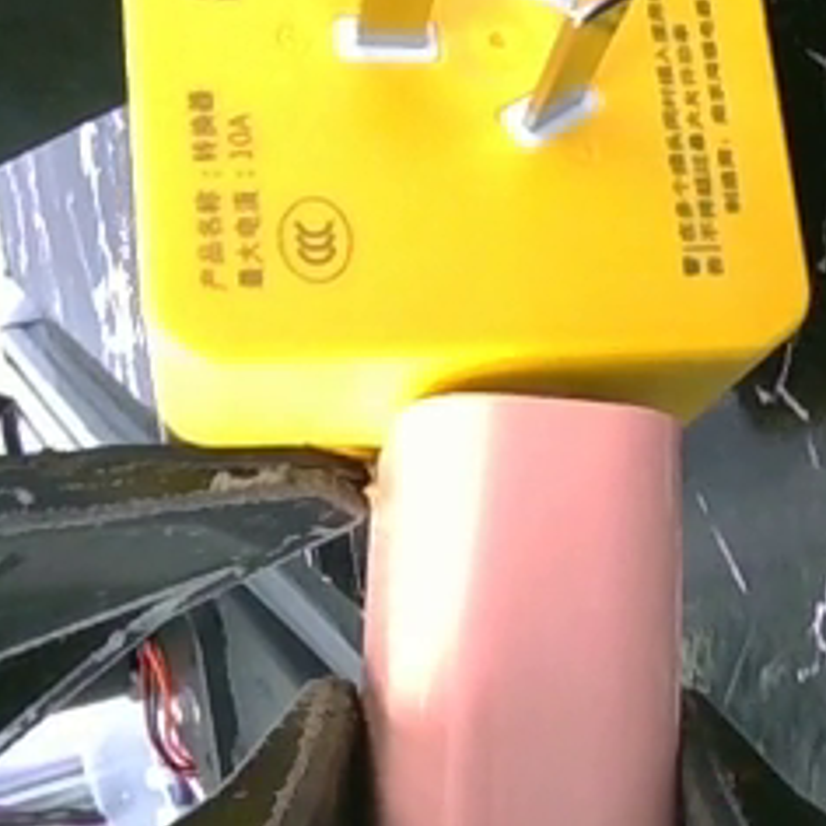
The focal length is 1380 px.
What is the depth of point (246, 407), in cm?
12.1
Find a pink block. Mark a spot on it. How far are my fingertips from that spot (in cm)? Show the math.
Where the fingertips would meet: pixel (512, 719), depth ≈ 14.9 cm
Pink block: pixel (516, 596), depth ≈ 11.9 cm
Forward = object depth − fingertip depth = 11.9 − 14.9 = -3.0 cm
Right of the fingertips ≈ 0.1 cm
Down from the fingertips ≈ -1.4 cm
Distance = √(forward² + right² + down²) = √((-3.0)² + 0.1² + (-1.4)²) = 3.3 cm
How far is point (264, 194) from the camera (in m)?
0.12
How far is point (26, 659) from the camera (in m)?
0.16
